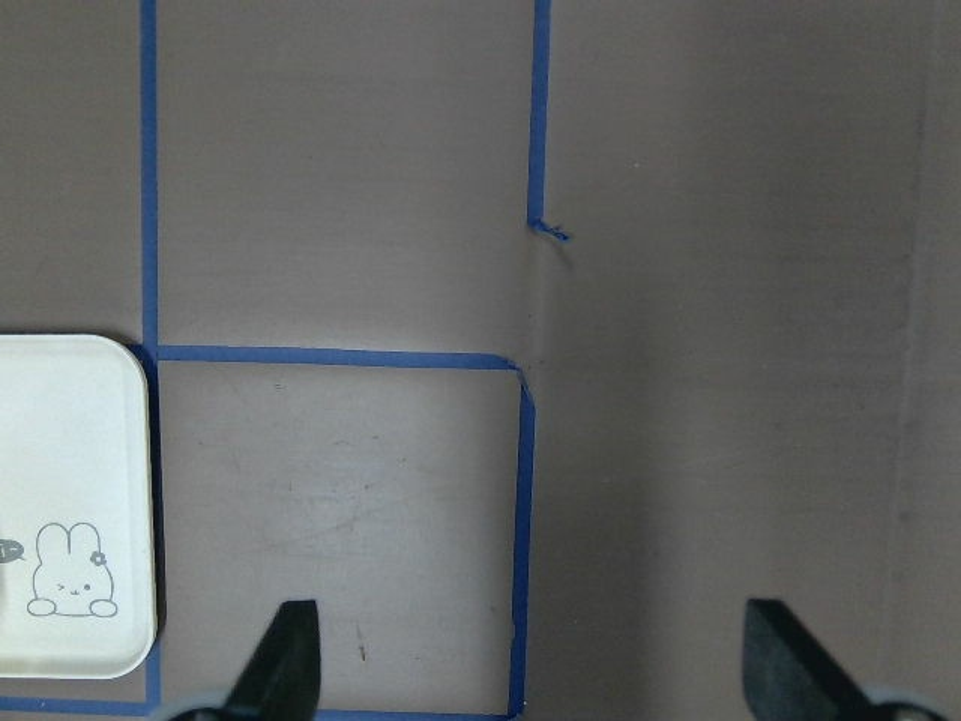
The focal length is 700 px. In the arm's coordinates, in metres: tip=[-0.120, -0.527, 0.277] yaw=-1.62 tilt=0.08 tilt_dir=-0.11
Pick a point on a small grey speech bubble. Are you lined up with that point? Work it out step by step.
Small grey speech bubble: pixel (11, 549)
Going straight down, the gripper lands at: (505, 437)
Gap right in the image ≈ -0.323 m
Gap up in the image ≈ -0.068 m
Image right, in the arm's axes = (cos(yaw), sin(yaw)) = (cos(-1.62), sin(-1.62)) = (-0.049, -0.999)
Image up, in the arm's axes = (-sin(yaw), cos(yaw)) = (0.999, -0.049)
Move = gap right × image right + gap up × image up = -0.323 × (-0.049, -0.999) + (-0.068) × (0.999, -0.049) = (-0.052, 0.326) m
New position = tip + move = (-0.120, -0.527) + (-0.052, 0.326) = (-0.172, -0.201) m
Distance to move = √((-0.052)² + 0.326²) = 0.330 m
Lined up (within 0.02 m)? 0.330 ≥ 0.02, so no
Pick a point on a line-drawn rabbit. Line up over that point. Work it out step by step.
Line-drawn rabbit: pixel (71, 577)
Going straight down, the gripper lands at: (505, 437)
Gap right in the image ≈ -0.285 m
Gap up in the image ≈ -0.087 m
Image right, in the arm's axes = (cos(yaw), sin(yaw)) = (cos(-1.62), sin(-1.62)) = (-0.049, -0.999)
Image up, in the arm's axes = (-sin(yaw), cos(yaw)) = (0.999, -0.049)
Move = gap right × image right + gap up × image up = -0.285 × (-0.049, -0.999) + (-0.087) × (0.999, -0.049) = (-0.073, 0.289) m
New position = tip + move = (-0.120, -0.527) + (-0.073, 0.289) = (-0.193, -0.238) m
Distance to move = √((-0.073)² + 0.289²) = 0.298 m
Already lined up (within 0.02 m)? 0.298 ≥ 0.02, so no
